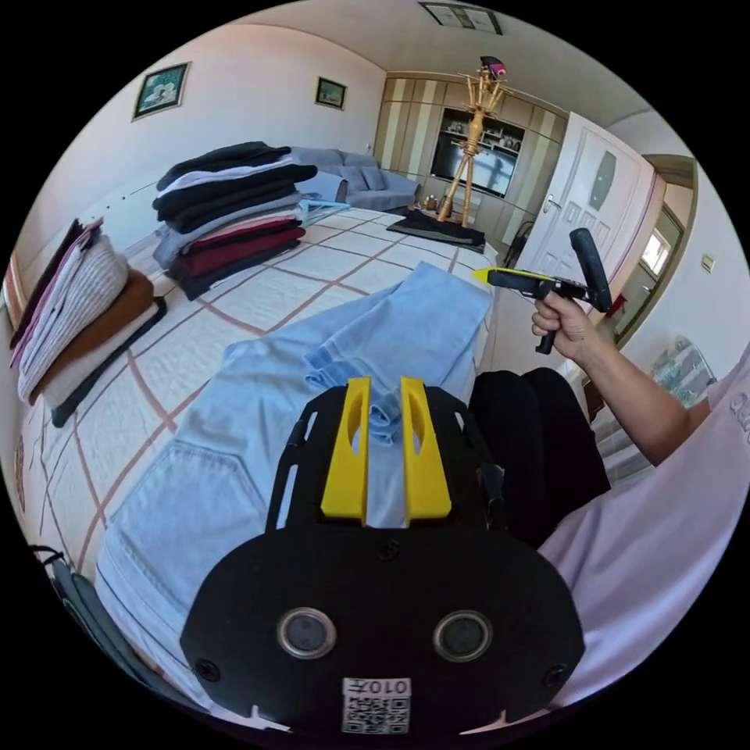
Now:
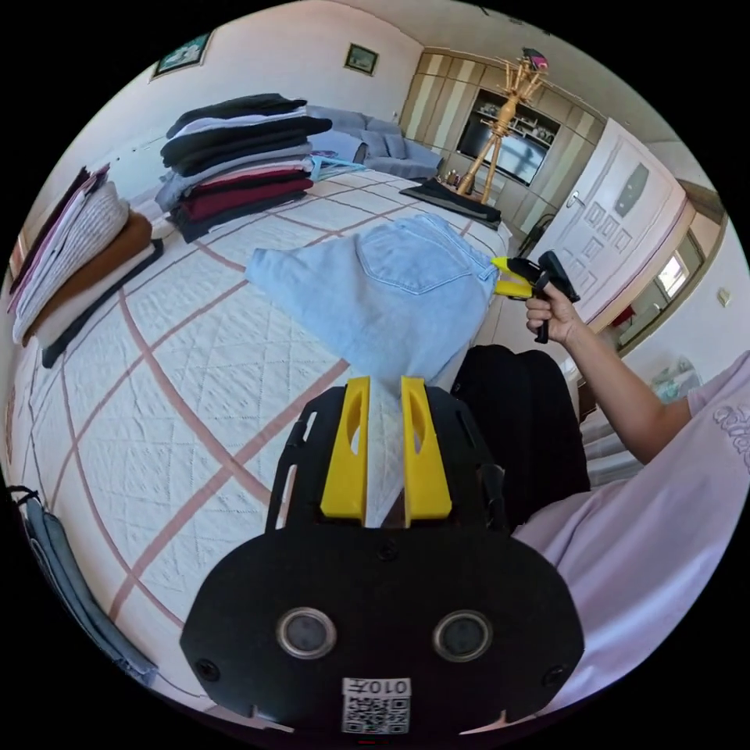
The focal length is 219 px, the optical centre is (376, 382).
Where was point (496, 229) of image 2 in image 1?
[482, 251]
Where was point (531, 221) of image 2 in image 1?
[511, 232]
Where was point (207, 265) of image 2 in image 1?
[215, 325]
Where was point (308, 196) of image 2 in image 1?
[302, 244]
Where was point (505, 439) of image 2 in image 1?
[522, 462]
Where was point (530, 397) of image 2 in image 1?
[540, 416]
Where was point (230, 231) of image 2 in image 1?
[232, 287]
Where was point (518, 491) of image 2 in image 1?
[541, 508]
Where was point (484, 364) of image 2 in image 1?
[493, 392]
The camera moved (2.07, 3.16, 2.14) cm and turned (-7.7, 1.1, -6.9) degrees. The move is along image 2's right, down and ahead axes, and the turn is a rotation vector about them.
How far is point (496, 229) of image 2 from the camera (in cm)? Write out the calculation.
Match in image 1: (482, 251)
Lens distortion: too large to triangulate
Estimated depth ≈ 77.5 cm
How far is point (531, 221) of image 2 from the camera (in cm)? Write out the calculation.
Match in image 1: (511, 232)
Lens distortion: too large to triangulate
Estimated depth ≈ 278.5 cm
